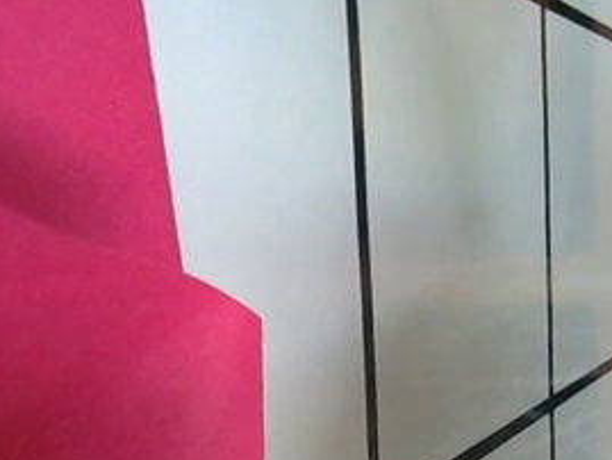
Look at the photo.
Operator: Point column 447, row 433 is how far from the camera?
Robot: Roughly 0.177 meters from the viewpoint.
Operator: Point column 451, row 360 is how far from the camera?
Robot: Roughly 0.179 meters from the viewpoint.
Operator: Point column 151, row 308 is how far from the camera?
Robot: Roughly 0.092 meters from the viewpoint.
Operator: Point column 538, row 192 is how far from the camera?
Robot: Roughly 0.228 meters from the viewpoint.
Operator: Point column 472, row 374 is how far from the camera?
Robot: Roughly 0.189 meters from the viewpoint.
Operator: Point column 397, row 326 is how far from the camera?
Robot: Roughly 0.159 meters from the viewpoint.
